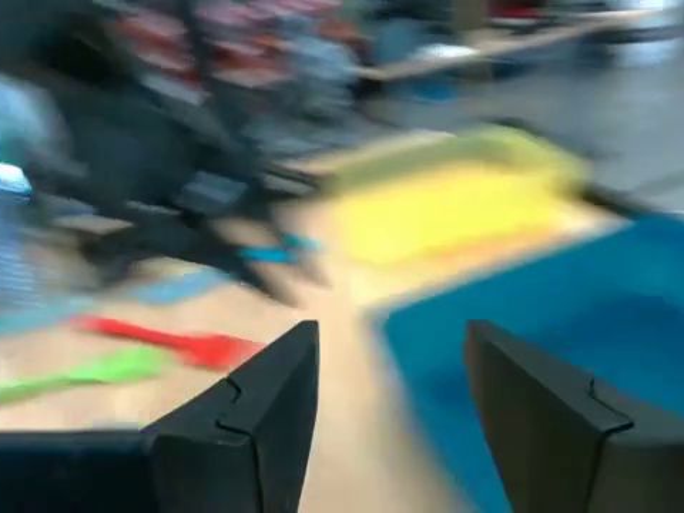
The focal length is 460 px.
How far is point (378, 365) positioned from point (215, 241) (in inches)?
6.75

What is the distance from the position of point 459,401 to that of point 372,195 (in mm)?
372

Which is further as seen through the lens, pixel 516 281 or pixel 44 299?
pixel 44 299

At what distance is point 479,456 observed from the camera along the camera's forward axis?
281mm

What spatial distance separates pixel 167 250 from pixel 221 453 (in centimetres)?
23.3

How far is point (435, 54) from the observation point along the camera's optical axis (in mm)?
2245

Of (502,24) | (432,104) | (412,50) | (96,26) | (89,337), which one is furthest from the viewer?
(432,104)

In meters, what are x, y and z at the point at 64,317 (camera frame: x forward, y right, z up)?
(0.520, -0.312, -0.068)

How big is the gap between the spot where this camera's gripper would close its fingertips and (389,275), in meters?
0.374

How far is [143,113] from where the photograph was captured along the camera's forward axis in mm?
210

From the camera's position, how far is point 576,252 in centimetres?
34.4

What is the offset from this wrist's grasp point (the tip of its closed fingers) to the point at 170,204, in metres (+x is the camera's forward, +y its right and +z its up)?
(0.141, -0.104, 0.047)

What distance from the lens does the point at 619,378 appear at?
31.1 centimetres

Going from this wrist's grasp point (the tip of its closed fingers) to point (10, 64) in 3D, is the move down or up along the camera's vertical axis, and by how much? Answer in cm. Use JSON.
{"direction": "up", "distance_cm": 10.0}

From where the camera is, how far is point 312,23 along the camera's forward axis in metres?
2.089

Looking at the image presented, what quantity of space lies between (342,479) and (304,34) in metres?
2.142

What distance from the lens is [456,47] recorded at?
2324mm

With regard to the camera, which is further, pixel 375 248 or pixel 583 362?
pixel 375 248

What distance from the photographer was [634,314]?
36.3cm

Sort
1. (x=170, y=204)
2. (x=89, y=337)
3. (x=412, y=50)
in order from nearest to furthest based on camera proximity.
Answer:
(x=170, y=204) → (x=89, y=337) → (x=412, y=50)

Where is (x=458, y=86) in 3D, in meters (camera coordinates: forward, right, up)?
(3.487, 0.880, 1.287)

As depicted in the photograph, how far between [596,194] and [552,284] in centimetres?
24.2

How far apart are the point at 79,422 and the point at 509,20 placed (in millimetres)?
3010

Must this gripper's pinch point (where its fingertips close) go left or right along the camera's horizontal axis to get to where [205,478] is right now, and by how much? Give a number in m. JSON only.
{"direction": "left", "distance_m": 0.025}

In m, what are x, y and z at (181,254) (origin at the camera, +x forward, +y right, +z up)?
(0.264, -0.091, 0.001)

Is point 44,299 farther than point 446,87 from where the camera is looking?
No

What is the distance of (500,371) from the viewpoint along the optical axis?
0.086 meters
